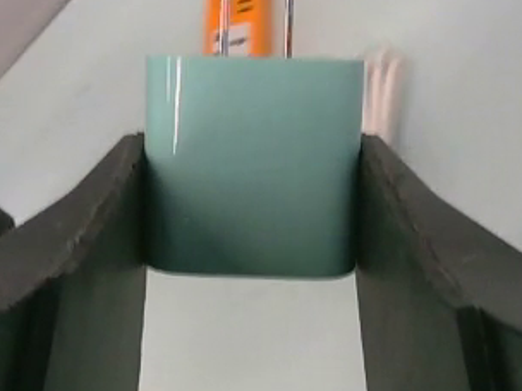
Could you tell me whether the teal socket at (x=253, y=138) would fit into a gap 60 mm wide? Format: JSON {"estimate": true}
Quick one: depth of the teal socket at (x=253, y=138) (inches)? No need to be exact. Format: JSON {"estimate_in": 5}
